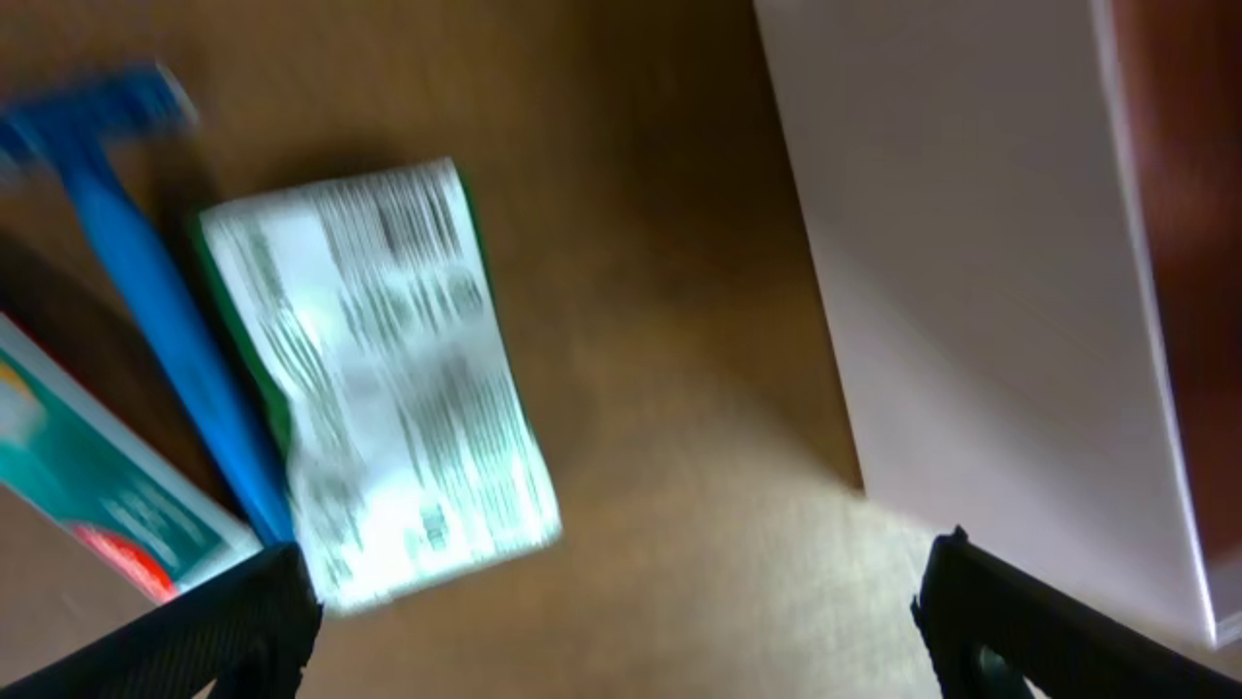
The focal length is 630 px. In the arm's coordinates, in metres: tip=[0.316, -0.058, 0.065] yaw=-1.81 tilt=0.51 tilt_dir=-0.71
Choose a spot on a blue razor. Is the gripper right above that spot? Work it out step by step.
Blue razor: pixel (59, 125)
Going straight down, the gripper lands at: (563, 495)
Error right in the image ≈ -0.105 m
Error up in the image ≈ 0.078 m
Image right, in the arm's axes = (cos(yaw), sin(yaw)) = (cos(-1.81), sin(-1.81)) = (-0.237, -0.972)
Image up, in the arm's axes = (-sin(yaw), cos(yaw)) = (0.972, -0.237)
Move = error right × image right + error up × image up = -0.105 × (-0.237, -0.972) + 0.078 × (0.972, -0.237) = (0.101, 0.084) m
New position = tip + move = (0.316, -0.058) + (0.101, 0.084) = (0.417, 0.026) m
Length of the move = √(0.101² + 0.084²) = 0.131 m
Lined up (within 0.02 m)? 0.131 ≥ 0.02, so no
